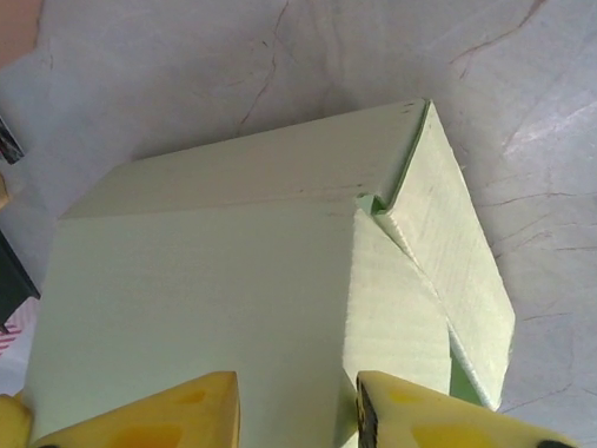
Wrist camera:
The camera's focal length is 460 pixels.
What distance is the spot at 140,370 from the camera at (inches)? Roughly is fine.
Approx. 5 inches.

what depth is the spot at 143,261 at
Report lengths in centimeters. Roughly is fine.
Approx. 14 centimeters.

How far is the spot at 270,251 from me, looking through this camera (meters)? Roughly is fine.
Approx. 0.11 meters.

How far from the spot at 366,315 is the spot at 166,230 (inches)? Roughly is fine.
Approx. 3 inches.

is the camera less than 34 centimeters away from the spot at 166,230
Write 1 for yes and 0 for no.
1

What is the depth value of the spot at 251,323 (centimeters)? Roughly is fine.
Approx. 11 centimeters.

